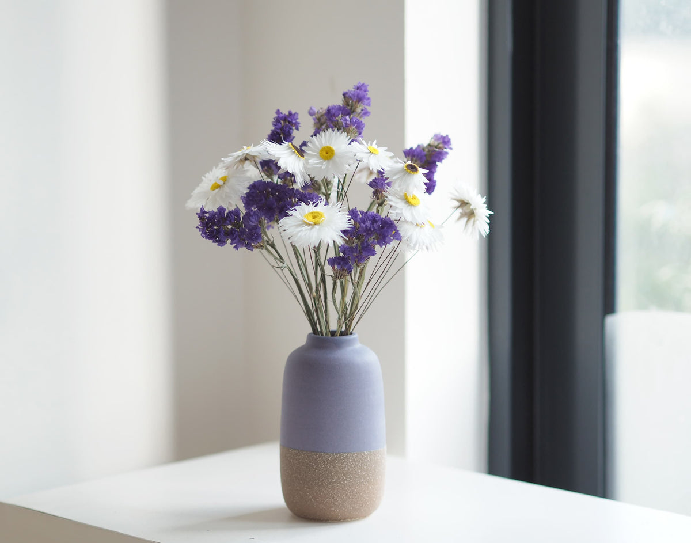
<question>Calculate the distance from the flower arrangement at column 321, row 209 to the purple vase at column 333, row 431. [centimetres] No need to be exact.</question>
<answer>18 centimetres</answer>
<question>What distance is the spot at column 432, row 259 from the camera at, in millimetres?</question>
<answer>1139 millimetres</answer>
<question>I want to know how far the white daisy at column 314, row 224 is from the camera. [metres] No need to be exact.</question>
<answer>0.86 metres</answer>
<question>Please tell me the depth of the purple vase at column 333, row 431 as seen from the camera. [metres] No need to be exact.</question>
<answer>0.92 metres</answer>
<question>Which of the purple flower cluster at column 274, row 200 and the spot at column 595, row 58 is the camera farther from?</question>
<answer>The spot at column 595, row 58</answer>
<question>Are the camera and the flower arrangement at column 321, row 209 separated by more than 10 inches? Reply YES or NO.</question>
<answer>YES</answer>
